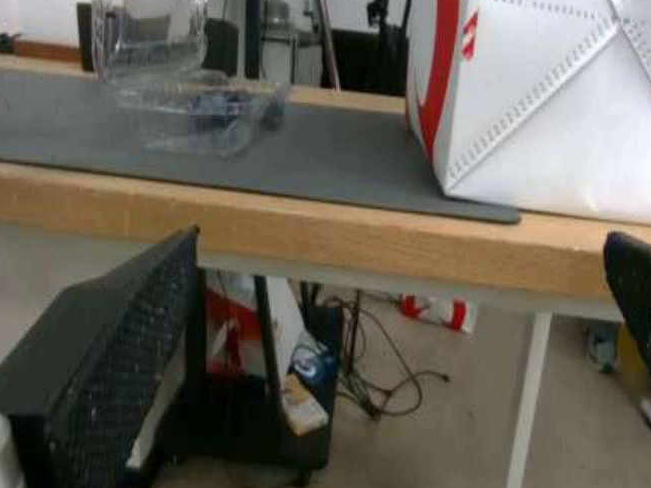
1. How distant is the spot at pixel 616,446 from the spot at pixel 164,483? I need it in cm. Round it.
137 centimetres
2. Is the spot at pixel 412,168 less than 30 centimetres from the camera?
nope
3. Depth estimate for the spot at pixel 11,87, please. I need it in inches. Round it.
22 inches
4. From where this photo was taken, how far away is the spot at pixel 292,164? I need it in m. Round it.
0.37 metres
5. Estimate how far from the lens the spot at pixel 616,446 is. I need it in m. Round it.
1.53 metres
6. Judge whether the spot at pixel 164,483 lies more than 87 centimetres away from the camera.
yep
